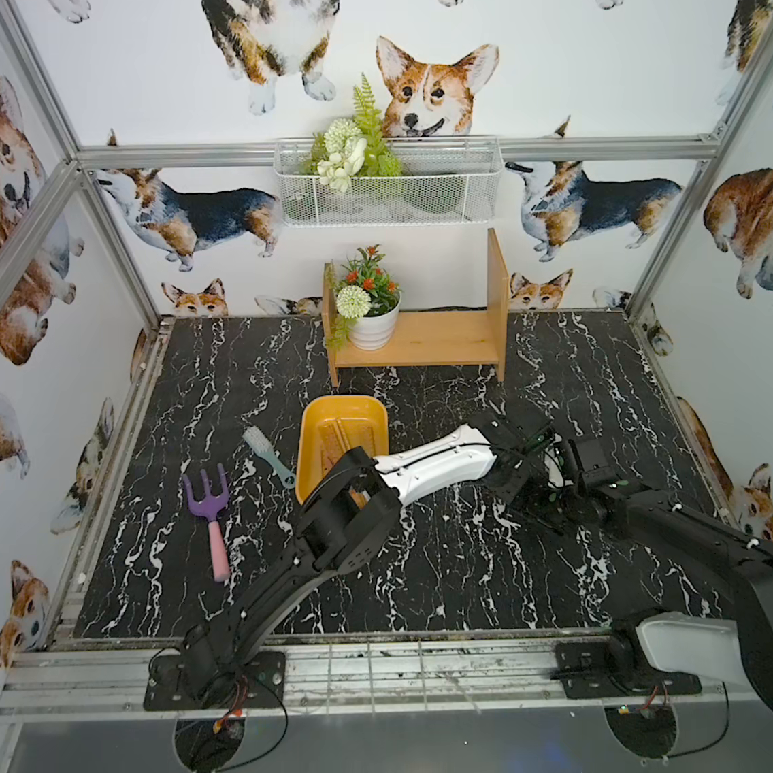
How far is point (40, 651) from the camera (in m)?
0.82
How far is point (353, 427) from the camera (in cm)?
103.6
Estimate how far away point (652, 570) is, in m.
0.86
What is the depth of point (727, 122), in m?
0.91
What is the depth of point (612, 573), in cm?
85.3
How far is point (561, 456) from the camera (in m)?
0.76
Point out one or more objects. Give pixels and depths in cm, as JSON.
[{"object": "potted flower plant", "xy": [367, 296], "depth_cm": 96.0}, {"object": "green fern white flowers", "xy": [346, 149], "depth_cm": 80.7}, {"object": "white wire basket", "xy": [441, 180], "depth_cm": 86.2}, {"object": "wooden shelf", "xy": [355, 337], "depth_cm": 103.2}]
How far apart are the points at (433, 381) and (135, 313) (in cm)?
72.1
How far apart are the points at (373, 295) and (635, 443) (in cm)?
59.6
